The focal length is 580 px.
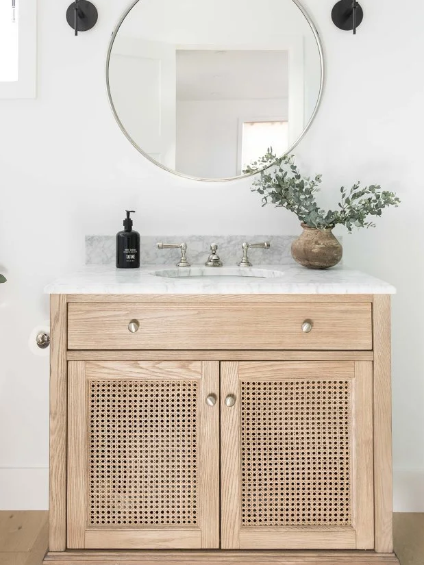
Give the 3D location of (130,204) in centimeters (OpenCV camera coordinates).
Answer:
(-30, -28, 210)

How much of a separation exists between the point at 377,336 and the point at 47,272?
47.1 inches

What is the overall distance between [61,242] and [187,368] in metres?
0.83

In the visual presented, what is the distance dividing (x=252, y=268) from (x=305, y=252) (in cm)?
22

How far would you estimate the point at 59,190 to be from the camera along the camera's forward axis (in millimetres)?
2095

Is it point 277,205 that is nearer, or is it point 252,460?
point 252,460

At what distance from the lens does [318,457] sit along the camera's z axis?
1562 mm

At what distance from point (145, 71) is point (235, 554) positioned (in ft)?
5.18

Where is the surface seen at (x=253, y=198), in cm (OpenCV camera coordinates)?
(15, -30, 209)

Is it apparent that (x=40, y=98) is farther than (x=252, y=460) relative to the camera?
Yes

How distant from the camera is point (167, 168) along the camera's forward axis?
2.07m

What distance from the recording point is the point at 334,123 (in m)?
2.07

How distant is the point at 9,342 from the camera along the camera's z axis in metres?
2.12

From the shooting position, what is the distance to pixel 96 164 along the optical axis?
2084mm

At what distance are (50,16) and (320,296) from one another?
142cm

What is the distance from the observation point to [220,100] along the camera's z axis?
2049 millimetres

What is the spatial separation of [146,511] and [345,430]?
1.88 feet

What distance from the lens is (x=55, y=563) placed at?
1.56m

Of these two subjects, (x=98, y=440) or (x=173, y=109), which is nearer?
(x=98, y=440)

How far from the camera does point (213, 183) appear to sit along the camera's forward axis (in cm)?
209

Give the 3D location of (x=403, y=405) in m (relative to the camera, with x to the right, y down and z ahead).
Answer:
(0.70, 0.45, 2.13)
